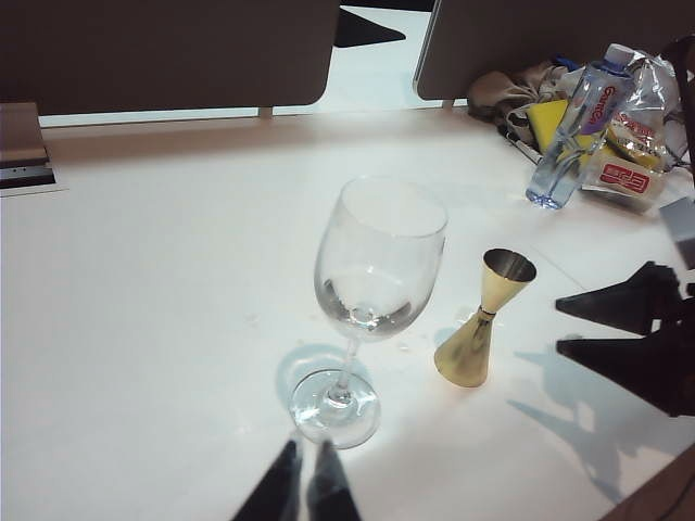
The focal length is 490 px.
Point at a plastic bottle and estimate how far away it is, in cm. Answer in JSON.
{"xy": [604, 86], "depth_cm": 64.1}
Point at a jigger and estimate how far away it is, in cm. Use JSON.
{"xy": [462, 357], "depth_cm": 44.7}
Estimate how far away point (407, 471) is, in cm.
37.6
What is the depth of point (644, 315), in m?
0.41
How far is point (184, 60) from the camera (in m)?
0.67
